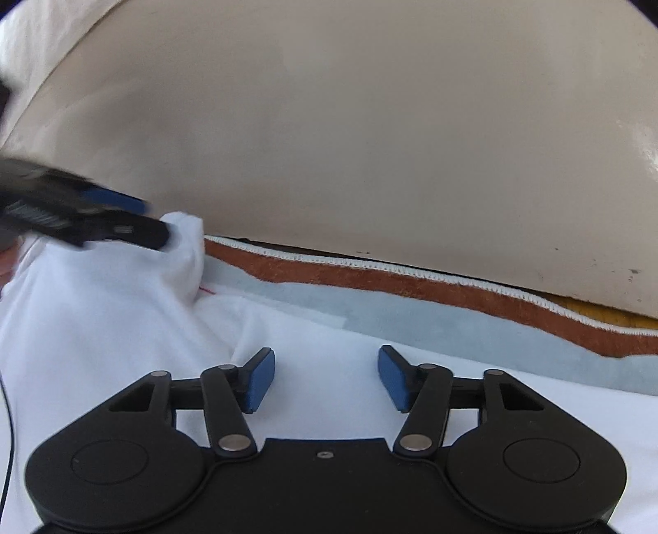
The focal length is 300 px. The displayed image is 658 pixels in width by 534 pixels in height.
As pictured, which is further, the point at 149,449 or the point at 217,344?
the point at 217,344

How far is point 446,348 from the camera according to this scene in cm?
17.3

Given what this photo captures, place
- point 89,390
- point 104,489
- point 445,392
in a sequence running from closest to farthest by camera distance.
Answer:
point 104,489
point 445,392
point 89,390

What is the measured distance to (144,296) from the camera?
0.605 feet

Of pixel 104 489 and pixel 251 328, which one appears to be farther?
pixel 251 328

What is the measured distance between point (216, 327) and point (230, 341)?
0.59 inches

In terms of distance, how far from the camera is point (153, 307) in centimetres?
17.9

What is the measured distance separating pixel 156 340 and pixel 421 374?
0.506 feet

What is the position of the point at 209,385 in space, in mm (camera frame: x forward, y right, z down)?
(82, -32, 30)

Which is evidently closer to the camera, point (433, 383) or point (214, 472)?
point (214, 472)

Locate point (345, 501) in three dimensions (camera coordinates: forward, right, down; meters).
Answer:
(0.041, 0.004, 0.037)

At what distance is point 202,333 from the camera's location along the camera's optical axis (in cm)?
16.6

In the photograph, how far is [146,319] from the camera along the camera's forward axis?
0.18 meters

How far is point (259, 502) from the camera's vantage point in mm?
40

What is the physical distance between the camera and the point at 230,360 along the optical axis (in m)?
0.16

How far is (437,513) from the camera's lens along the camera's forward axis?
3.6cm

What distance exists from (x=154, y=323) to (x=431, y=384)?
16.7cm

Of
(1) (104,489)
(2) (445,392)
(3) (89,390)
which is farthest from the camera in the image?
(3) (89,390)

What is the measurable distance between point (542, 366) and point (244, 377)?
17.9 centimetres

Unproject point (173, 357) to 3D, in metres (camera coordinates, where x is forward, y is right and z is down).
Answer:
(0.159, -0.086, 0.044)

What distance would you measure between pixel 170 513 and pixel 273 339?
0.13 metres

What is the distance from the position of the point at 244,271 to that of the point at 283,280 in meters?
0.03

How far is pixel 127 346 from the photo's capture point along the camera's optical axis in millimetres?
166
